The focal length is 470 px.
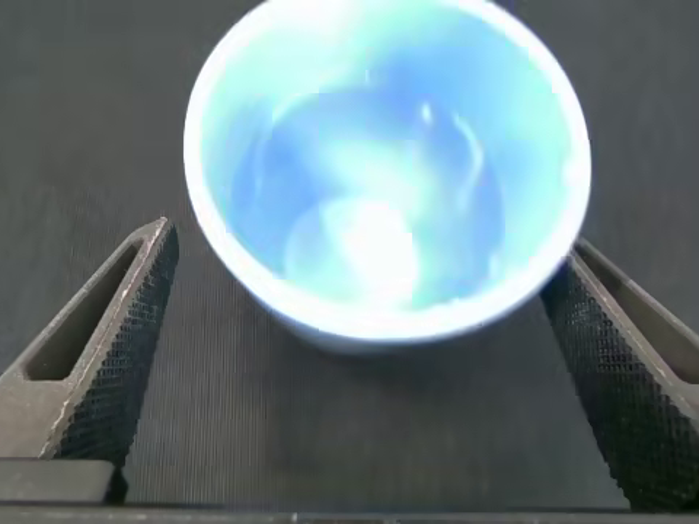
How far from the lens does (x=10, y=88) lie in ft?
0.629

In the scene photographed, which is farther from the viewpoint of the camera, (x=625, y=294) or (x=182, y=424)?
(x=182, y=424)

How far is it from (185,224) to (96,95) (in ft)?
0.247

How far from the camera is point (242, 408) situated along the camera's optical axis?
6.31 inches

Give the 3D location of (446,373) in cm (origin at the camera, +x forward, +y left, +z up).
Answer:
(17.0, -3.4, -3.9)

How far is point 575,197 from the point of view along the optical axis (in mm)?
80

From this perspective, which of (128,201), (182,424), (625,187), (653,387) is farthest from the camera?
(625,187)

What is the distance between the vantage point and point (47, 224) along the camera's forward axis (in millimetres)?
174

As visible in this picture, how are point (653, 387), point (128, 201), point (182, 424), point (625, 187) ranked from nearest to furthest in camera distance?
1. point (653, 387)
2. point (182, 424)
3. point (128, 201)
4. point (625, 187)

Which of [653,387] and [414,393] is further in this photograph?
[414,393]

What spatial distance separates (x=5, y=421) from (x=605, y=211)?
0.673ft

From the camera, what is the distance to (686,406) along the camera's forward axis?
0.248 ft

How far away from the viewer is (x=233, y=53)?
0.283ft

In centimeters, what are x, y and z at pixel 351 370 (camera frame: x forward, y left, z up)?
(16.7, 0.0, -3.8)

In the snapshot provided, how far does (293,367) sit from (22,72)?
17.7 centimetres

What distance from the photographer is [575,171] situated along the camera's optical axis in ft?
0.265

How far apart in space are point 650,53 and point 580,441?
0.176 m

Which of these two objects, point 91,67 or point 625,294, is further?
point 91,67

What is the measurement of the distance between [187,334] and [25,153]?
10.5 centimetres

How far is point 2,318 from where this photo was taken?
161 millimetres

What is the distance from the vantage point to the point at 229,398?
0.161 meters

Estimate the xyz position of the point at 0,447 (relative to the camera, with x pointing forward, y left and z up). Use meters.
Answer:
(0.062, 0.050, -0.026)

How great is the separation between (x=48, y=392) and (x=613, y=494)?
0.172 meters
